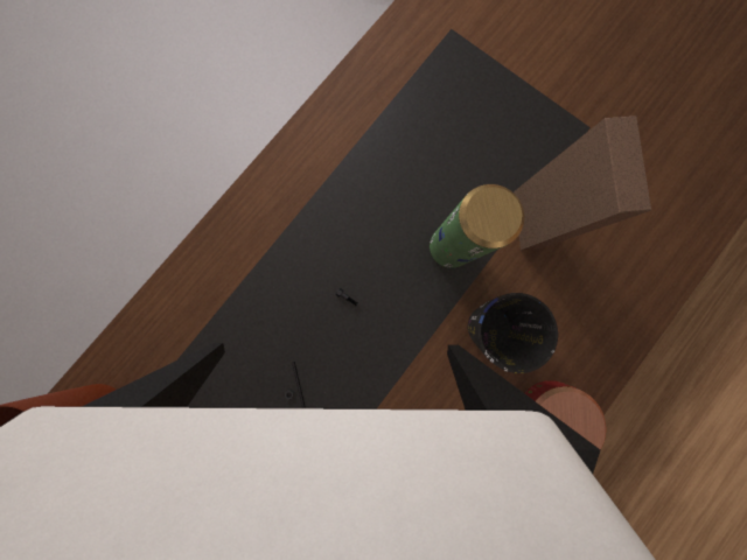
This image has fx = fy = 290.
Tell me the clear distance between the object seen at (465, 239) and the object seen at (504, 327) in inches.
1.7 in

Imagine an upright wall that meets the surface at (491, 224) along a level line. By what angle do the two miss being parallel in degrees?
90°

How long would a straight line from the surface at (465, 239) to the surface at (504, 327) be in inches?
6.5 in

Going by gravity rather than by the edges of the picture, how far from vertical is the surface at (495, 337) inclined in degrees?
90°

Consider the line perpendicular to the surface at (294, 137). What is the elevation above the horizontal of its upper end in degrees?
90°

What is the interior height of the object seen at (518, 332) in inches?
2.7 in

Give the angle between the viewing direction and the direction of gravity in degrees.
5°

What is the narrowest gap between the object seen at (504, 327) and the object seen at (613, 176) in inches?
2.6 in

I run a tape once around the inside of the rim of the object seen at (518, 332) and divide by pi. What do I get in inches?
2.9 in

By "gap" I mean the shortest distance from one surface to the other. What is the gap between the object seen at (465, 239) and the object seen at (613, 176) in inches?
2.4 in

